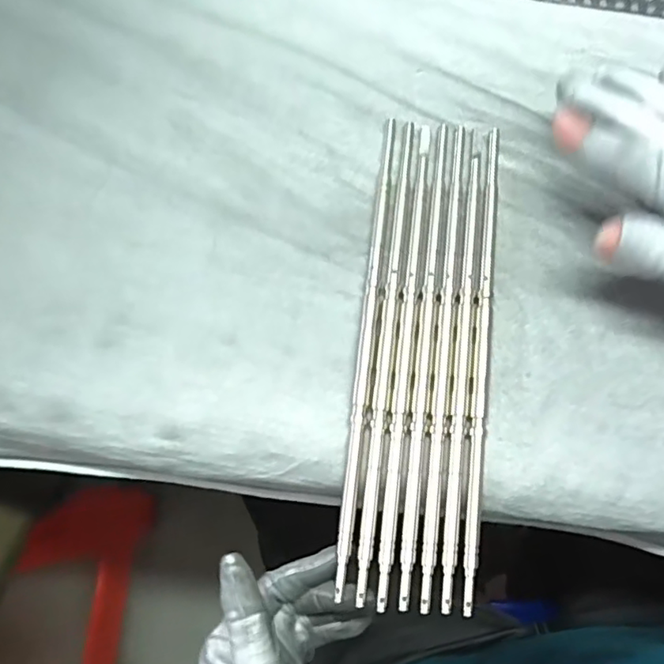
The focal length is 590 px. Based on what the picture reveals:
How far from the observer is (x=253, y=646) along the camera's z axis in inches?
10.50

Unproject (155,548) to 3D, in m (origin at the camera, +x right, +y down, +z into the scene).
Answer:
(-0.307, 0.378, 1.012)

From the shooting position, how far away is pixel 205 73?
1.217ft

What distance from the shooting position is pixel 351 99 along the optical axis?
365 mm

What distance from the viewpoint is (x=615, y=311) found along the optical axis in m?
0.310

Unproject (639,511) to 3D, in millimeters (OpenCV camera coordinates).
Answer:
(152, 89, 275)

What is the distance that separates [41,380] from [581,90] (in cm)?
31.3

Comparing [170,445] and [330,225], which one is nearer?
[170,445]

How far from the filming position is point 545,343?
30.3 centimetres

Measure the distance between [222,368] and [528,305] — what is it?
0.166 metres

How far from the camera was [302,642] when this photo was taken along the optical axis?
31.5 cm

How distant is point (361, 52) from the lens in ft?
1.226

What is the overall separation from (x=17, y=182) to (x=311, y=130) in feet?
0.549

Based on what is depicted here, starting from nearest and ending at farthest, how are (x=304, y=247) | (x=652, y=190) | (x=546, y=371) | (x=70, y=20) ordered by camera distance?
(x=652, y=190) < (x=546, y=371) < (x=304, y=247) < (x=70, y=20)

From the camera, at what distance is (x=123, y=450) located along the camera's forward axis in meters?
0.300

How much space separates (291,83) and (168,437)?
220mm

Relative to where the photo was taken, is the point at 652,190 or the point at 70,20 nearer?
the point at 652,190

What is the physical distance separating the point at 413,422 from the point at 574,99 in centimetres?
18.5

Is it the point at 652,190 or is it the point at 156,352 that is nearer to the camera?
the point at 652,190

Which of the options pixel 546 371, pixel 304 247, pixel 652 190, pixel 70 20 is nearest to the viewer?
pixel 652 190

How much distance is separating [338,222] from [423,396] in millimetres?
112

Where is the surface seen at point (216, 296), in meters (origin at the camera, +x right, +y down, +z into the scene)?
(-0.062, -0.018, 0.324)

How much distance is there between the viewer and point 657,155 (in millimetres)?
268
